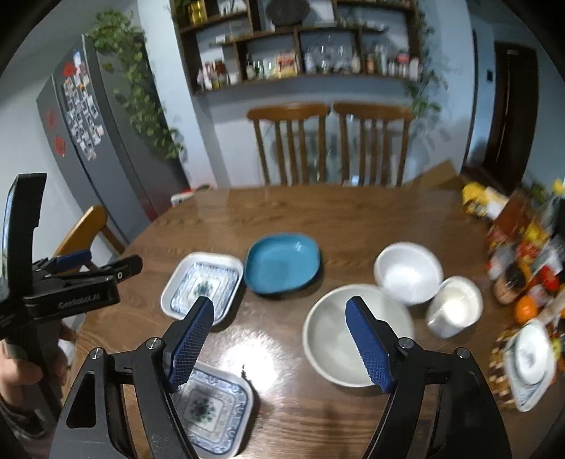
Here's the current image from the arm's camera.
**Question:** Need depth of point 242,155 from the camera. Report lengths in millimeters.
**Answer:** It's roughly 1352 mm from the lens.

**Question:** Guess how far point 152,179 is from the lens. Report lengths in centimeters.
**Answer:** Close to 108.5 cm.

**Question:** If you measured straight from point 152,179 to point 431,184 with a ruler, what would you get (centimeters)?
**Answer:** approx 173.1 cm

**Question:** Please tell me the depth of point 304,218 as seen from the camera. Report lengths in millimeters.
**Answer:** Approximately 476 mm.

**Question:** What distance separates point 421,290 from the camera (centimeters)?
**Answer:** Its depth is about 29.4 cm.

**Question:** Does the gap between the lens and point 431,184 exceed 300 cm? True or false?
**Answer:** False

